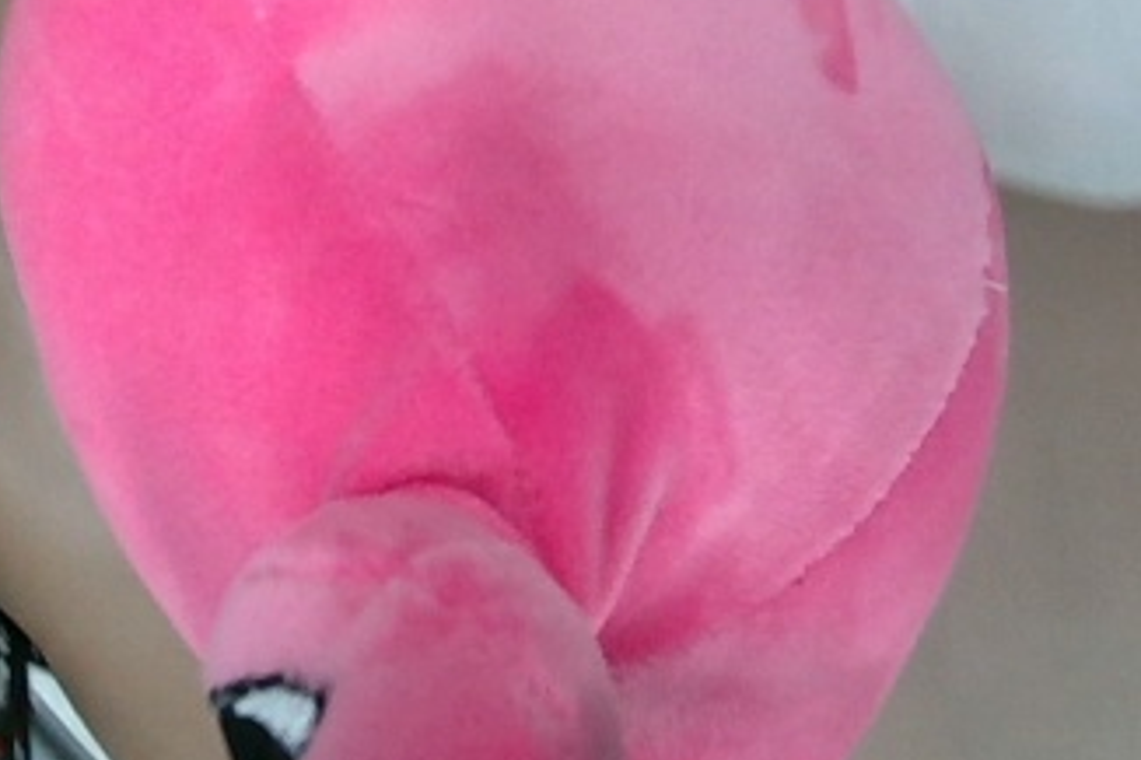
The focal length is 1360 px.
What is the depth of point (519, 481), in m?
0.137
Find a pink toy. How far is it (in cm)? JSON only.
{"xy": [502, 204], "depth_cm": 14.8}
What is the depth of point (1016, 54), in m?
0.320
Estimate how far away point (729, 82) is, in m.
0.159
